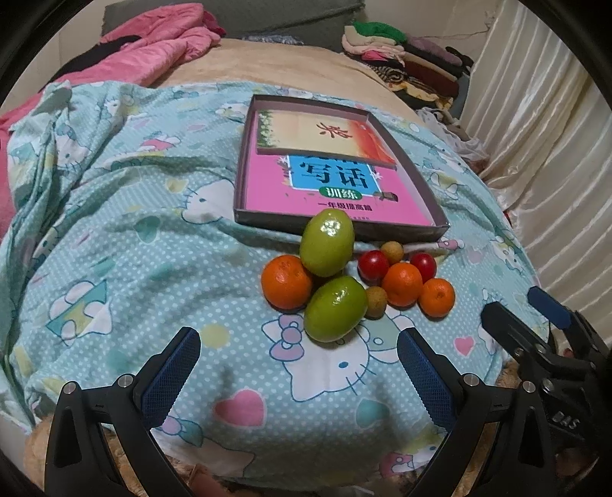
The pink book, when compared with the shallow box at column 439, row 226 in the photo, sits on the left.
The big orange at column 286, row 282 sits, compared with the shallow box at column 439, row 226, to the left in the photo.
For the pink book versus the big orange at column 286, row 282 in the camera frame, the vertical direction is up.
